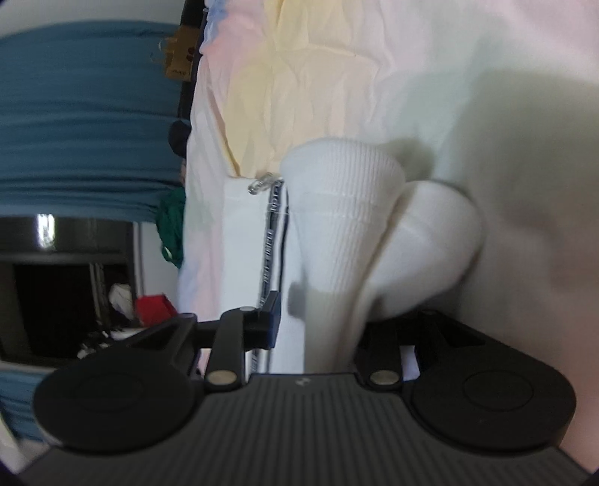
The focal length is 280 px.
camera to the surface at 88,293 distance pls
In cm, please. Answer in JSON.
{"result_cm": 156.6}

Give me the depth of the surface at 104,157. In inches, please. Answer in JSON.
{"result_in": 51.9}

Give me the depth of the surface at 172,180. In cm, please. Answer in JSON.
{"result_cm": 156.4}

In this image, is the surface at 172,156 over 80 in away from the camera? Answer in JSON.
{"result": false}

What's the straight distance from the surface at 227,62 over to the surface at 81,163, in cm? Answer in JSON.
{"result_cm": 152.0}

